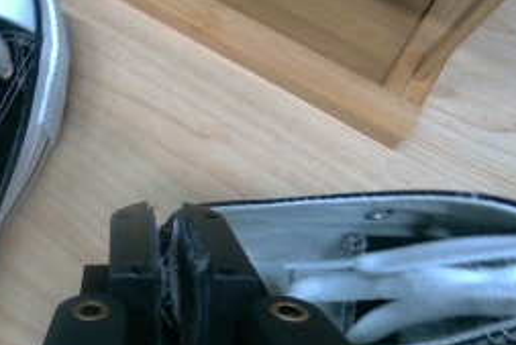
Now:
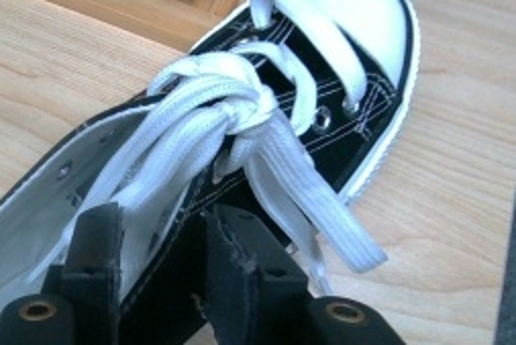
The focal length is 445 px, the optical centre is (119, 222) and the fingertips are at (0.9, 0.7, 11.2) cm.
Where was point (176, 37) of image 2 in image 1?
[361, 118]
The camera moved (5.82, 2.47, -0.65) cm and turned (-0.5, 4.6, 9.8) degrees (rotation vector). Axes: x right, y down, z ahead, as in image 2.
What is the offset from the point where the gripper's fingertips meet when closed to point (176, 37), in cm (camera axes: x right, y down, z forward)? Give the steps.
Same point in image 1: (361, 118)
Lens distortion: small
Corrected for the turn = (361, 118) rotated by (0.5, -4.6, -9.8) degrees = (297, 83)
Parallax in x = 297 − 176 = 121 px
Pixels from centre = 297 − 119 = 178 px
Depth = (focal length × move right − pixels from centre × move ahead) / parallax = (445 × 5.82 − 178 × (-0.65)) / 121 = (2589.9 − (-115.7)) / 121 = 2705.6 / 121 = 22.4 cm
Right of the camera = (x − centre x) × depth / focal length = (176 − 119) × 22.4 / 445 = 2.9 cm
Down from the camera = (y − centre y) × depth / focal length = (37 − 222) × 22.4 / 445 = -9.3 cm
From the fingertips = (right, down, depth) − fingertips = (2.9, -9.3, 22.4) − (0.9, 0.7, 11.2) = (2.0, -10.0, 11.2) cm
Between the fingers? no
